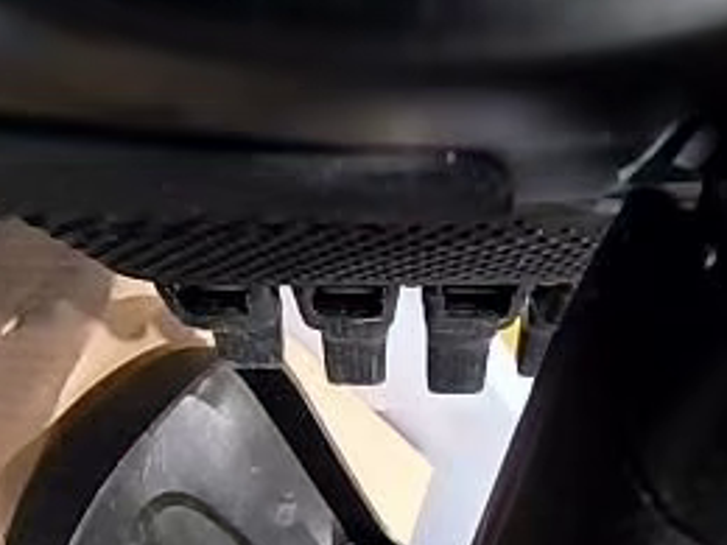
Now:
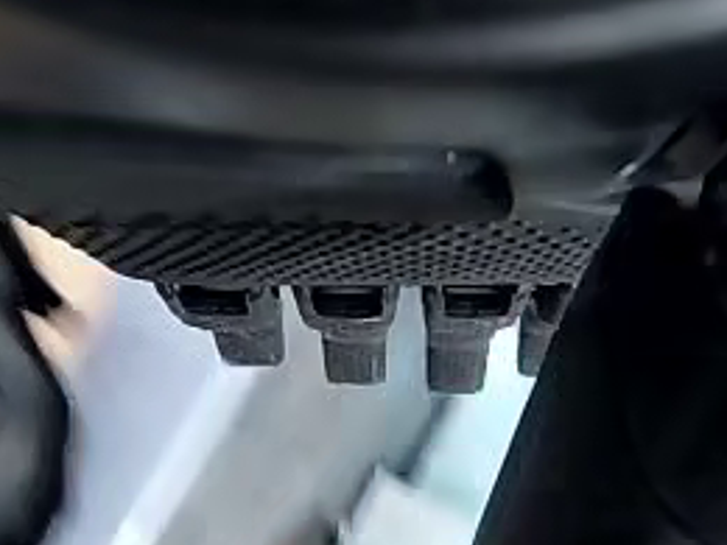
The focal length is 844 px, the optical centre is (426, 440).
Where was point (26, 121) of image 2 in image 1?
on the gripper
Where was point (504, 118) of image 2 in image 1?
on the gripper
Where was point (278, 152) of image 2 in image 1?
on the gripper
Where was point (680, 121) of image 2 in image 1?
on the gripper
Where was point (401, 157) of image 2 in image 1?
on the gripper
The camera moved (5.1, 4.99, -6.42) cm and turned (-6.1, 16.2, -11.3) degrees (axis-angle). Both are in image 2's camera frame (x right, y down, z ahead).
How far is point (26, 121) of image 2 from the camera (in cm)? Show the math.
In image 1: it moves with the camera, so can't triangulate
Depth by eye ≈ 5.6 cm
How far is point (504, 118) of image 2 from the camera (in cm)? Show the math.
In image 1: it moves with the camera, so can't triangulate
Depth by eye ≈ 5.5 cm
